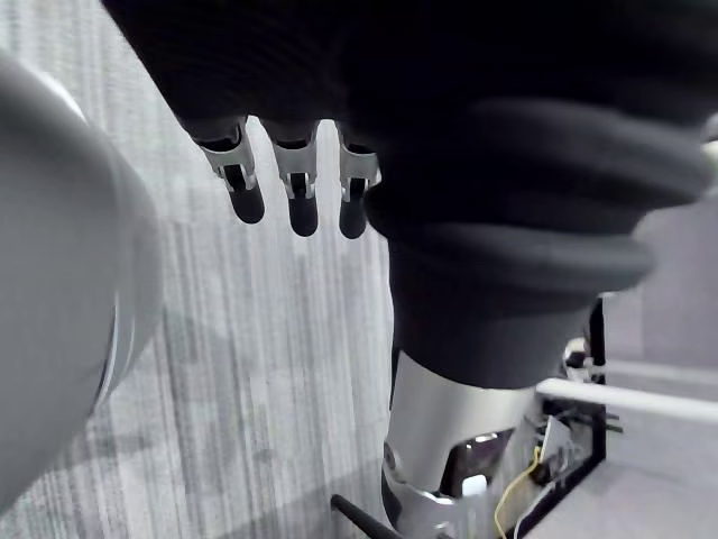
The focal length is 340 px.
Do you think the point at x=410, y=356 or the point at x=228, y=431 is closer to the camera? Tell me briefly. The point at x=410, y=356 is nearer.
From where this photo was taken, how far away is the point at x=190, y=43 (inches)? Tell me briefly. 2.4 in or so.
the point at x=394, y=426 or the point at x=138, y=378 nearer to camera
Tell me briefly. The point at x=394, y=426 sits closer.
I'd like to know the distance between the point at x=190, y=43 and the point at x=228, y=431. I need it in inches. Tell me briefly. Around 26.5 in.
